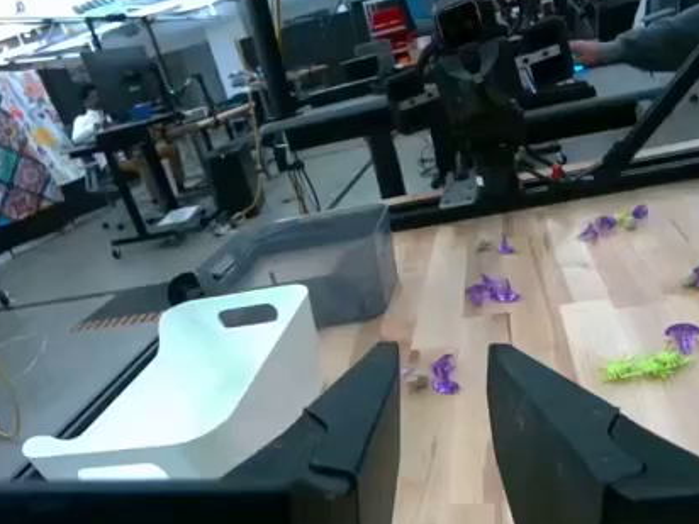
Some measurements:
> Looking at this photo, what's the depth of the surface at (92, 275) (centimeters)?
421.9 centimeters.
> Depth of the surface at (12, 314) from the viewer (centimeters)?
387.6 centimeters.
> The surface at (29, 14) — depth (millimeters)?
5046 millimeters.
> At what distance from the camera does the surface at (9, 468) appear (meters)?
2.114 meters.
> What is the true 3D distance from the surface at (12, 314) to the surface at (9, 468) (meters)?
2.070 meters.
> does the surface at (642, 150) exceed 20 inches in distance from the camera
Yep.
